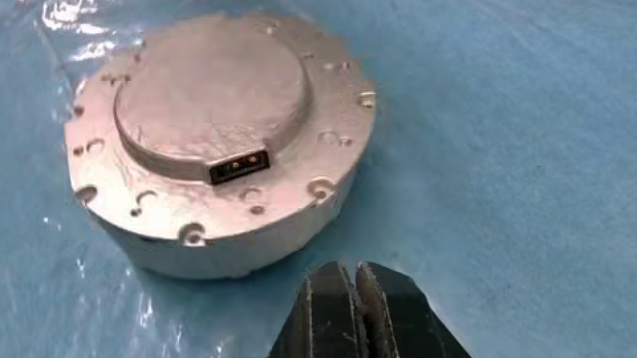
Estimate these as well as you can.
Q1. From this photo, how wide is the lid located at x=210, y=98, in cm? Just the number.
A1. 9.6

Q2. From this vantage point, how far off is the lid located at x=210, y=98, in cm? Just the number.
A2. 16.0

